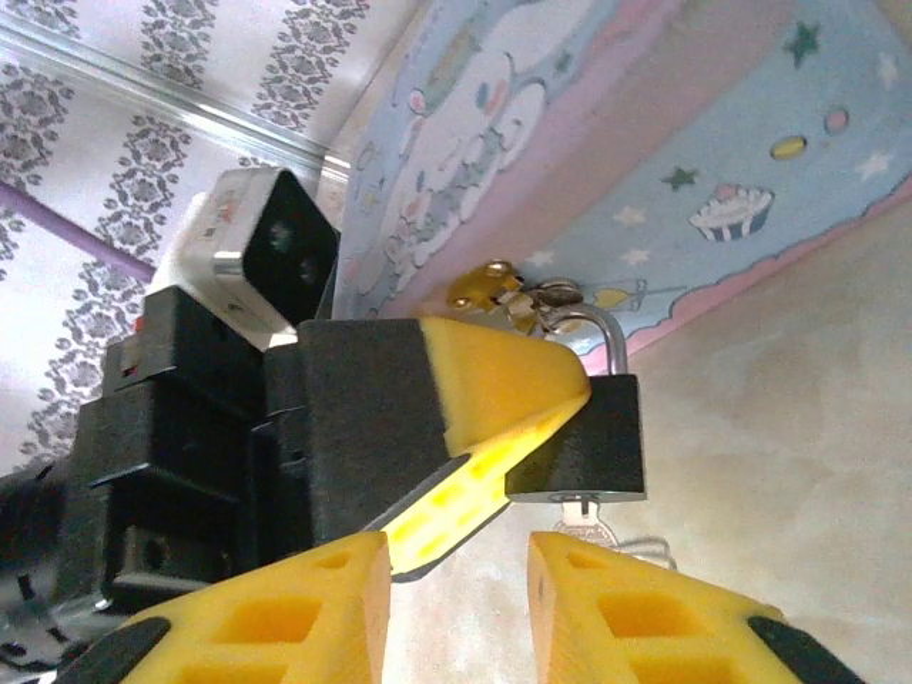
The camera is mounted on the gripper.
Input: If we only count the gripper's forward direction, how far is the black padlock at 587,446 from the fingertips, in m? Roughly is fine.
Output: 0.04 meters.
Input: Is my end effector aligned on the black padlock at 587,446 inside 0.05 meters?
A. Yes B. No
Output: A. Yes
